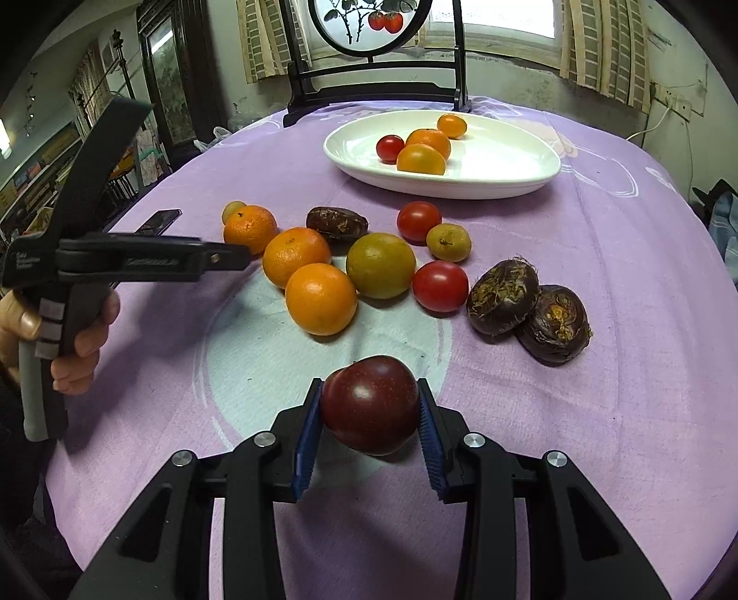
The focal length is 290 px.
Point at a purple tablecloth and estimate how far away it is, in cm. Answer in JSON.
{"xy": [576, 415], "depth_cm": 10.9}
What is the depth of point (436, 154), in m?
0.210
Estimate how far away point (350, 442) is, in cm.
9.4
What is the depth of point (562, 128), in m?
0.332
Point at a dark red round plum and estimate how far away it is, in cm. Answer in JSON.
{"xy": [371, 404], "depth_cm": 9.2}
